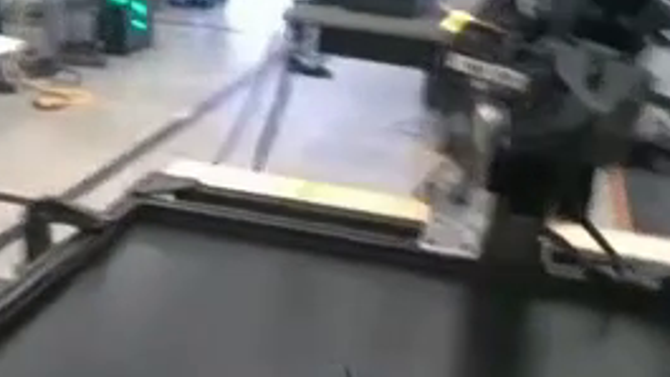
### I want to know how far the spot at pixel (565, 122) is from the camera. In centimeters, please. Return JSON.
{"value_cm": 51.1}

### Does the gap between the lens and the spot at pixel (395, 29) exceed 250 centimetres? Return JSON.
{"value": false}

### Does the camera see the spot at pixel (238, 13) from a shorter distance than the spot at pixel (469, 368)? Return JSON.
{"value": false}

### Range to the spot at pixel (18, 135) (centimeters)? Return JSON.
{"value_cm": 354.3}

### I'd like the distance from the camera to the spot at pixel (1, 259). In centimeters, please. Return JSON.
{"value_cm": 248.1}

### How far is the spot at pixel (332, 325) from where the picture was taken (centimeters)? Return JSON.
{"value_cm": 64.4}

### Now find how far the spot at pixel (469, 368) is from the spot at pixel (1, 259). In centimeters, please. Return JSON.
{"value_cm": 220.1}

